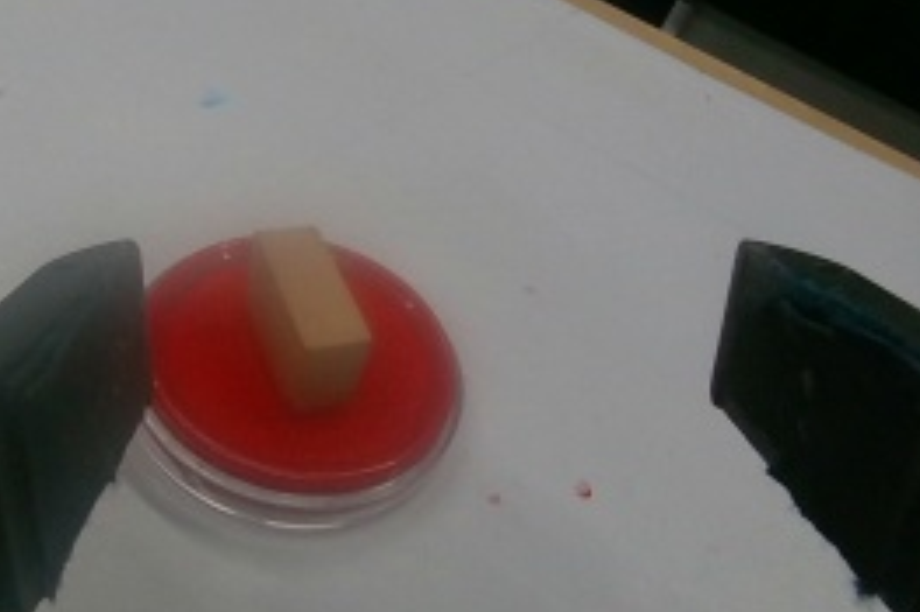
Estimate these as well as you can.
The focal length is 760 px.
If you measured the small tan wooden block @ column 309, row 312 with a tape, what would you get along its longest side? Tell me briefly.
Estimated 41 mm.
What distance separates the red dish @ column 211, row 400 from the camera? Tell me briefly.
163 mm from the camera.
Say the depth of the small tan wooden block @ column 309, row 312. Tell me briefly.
Maybe 156 mm.
